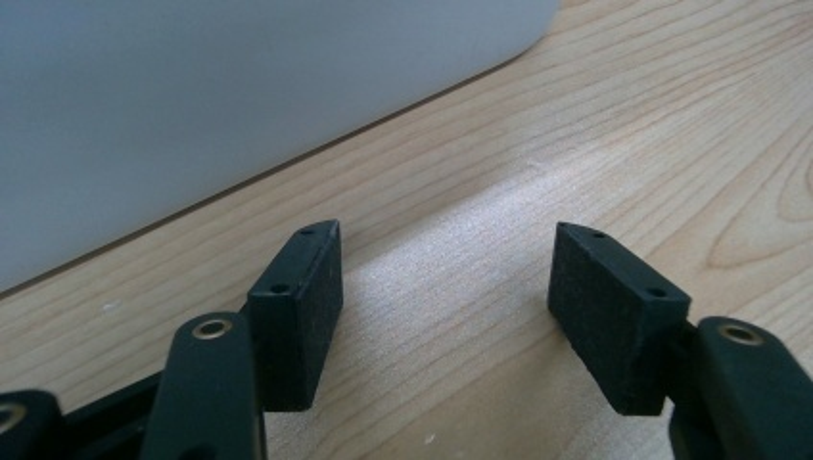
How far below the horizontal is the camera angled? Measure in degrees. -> 59
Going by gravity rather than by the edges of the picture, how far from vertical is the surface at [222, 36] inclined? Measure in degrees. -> 5
